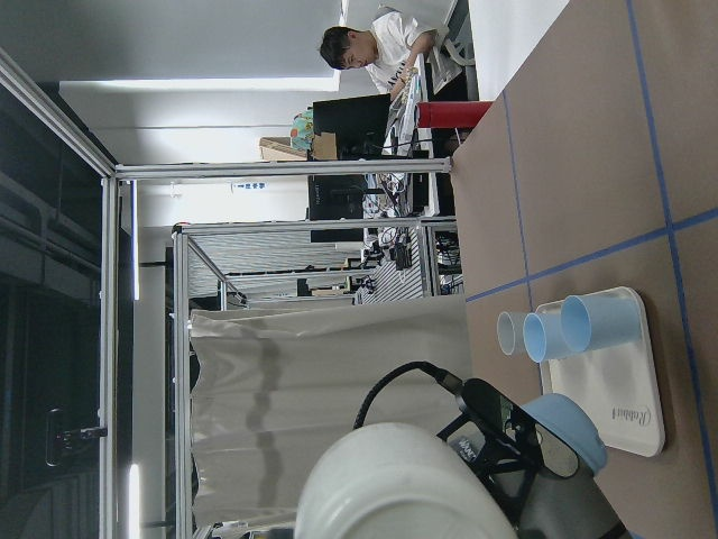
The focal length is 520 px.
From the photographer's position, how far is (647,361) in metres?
0.660

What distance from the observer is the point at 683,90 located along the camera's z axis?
0.586 m

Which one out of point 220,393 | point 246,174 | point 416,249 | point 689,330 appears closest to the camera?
point 689,330

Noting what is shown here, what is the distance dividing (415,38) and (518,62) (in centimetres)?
129.7

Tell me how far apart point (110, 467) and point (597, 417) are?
41.87 inches

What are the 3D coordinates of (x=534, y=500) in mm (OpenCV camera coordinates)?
(138, 184, 410)

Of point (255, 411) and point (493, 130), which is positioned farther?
point (255, 411)

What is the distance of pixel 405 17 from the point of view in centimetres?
241.1

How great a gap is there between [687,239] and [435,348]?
54.45 inches

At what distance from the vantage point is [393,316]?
76.14 inches

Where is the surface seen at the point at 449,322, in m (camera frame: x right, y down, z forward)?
(0.334, 0.205, 1.944)

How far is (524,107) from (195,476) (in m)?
1.615

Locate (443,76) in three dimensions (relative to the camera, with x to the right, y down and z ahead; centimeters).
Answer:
(40.0, -91.5, 248.7)

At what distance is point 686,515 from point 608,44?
0.618m

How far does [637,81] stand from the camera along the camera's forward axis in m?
0.664

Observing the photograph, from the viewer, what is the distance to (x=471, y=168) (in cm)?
130.0

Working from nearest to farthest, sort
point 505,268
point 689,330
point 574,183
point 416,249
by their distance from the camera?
point 689,330, point 574,183, point 505,268, point 416,249

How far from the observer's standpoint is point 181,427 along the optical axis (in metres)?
1.814

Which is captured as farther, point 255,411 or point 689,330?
point 255,411

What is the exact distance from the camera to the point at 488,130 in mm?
1177

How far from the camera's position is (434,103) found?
4.334 ft

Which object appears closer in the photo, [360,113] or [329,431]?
[329,431]

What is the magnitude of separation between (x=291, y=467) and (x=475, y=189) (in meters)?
1.195
